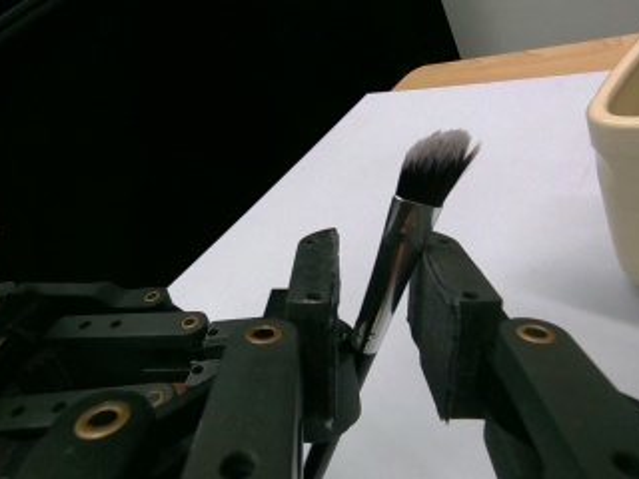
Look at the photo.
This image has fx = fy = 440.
The surface at 366,274 from the makeup brush at 434,164, distance? Answer in m. No need to be exact.
Answer:
0.27 m
For this image, determine the depth of the makeup brush at 434,164. Answer in m. No need to be exact.
Answer:
0.07 m
How far does the camera sit from the surface at 466,86? Answer in m. No need to be exact.
Answer:
0.48 m
camera to the surface at 446,432 distance pls
Answer in m. No need to be exact.
Answer:
0.22 m
So how far is the surface at 574,28 from the surface at 564,166? Answer in m. No need to be exact.
Answer:
1.38 m
Now determine: the surface at 268,344 or the surface at 564,166, which is farther from the camera?
Answer:
the surface at 564,166
What's the length of the vector from the surface at 602,314 to the surface at 466,86? Answer in m. No need to be exact.
Answer:
0.34 m
Give me the depth of the surface at 574,28. Answer in m. No need to be exact.
Answer:
1.35 m
